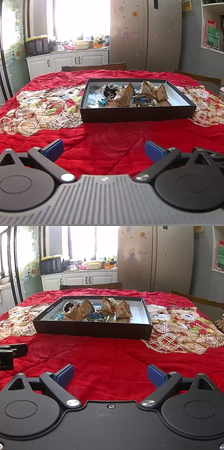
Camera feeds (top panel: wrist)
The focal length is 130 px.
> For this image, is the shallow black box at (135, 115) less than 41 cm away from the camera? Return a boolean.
true
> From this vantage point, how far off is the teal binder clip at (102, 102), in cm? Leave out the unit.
35
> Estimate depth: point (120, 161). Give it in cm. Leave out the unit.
22
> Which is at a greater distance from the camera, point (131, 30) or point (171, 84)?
point (131, 30)
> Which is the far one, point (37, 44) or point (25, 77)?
point (25, 77)
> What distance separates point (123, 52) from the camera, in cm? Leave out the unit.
137
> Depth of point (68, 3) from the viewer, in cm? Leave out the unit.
156
